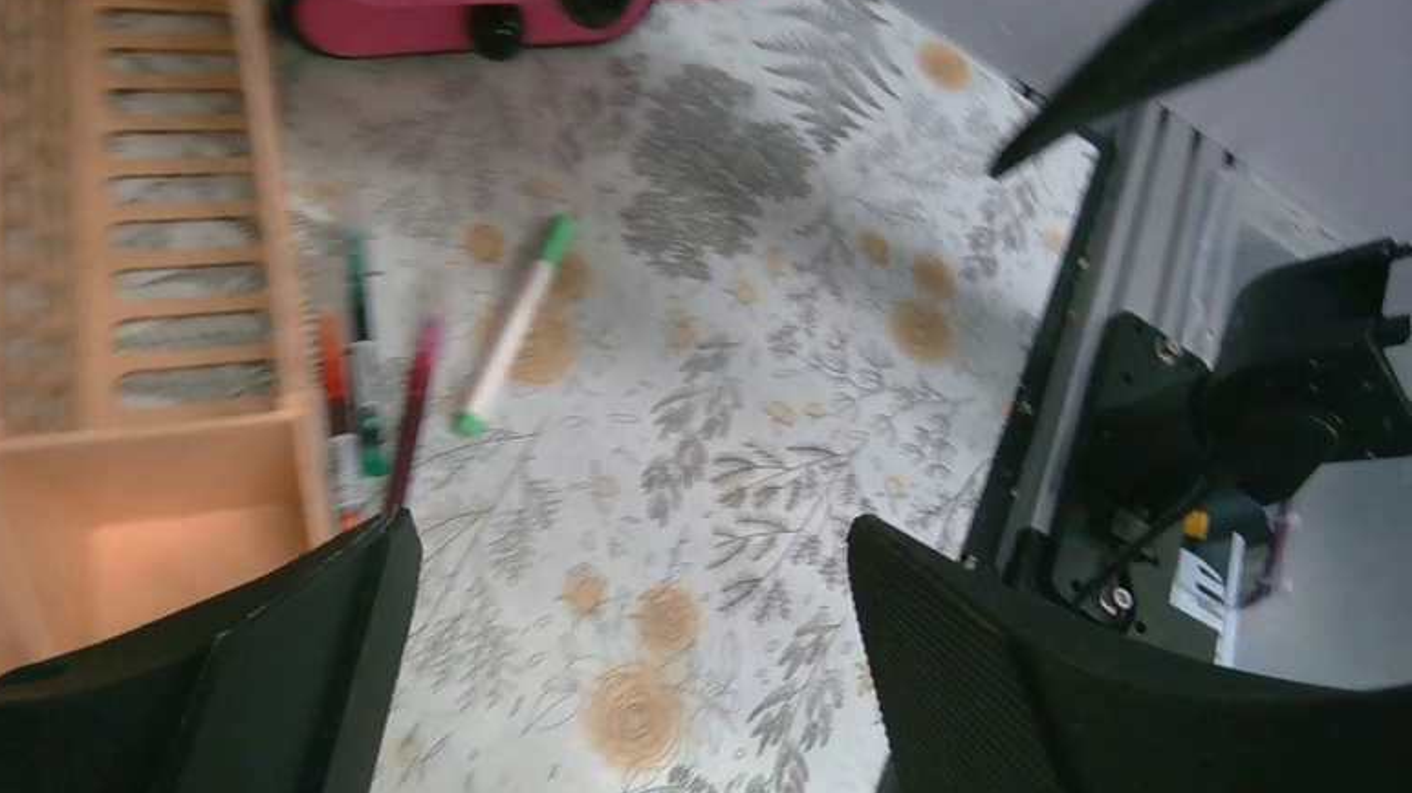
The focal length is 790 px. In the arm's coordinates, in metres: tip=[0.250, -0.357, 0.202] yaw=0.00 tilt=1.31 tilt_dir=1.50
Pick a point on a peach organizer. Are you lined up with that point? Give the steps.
Peach organizer: pixel (108, 499)
Spot straight below the gripper: (503, 656)
Error right in the picture ≈ -0.140 m
Error up in the picture ≈ 0.039 m
Picture right, in the arm's axes = (cos(yaw), sin(yaw)) = (cos(0.00), sin(0.00)) = (1.000, 0.000)
Picture up, in the arm's axes = (-sin(yaw), cos(yaw)) = (0.000, 1.000)
Move = error right × picture right + error up × picture up = -0.140 × (1.000, 0.000) + 0.039 × (0.000, 1.000) = (-0.140, 0.039) m
Goal = tip + move = (0.250, -0.357) + (-0.140, 0.039) = (0.110, -0.318) m
Length of the move = √((-0.140)² + 0.039²) = 0.145 m
Lined up (within 0.02 m)? 0.145 ≥ 0.02, so no
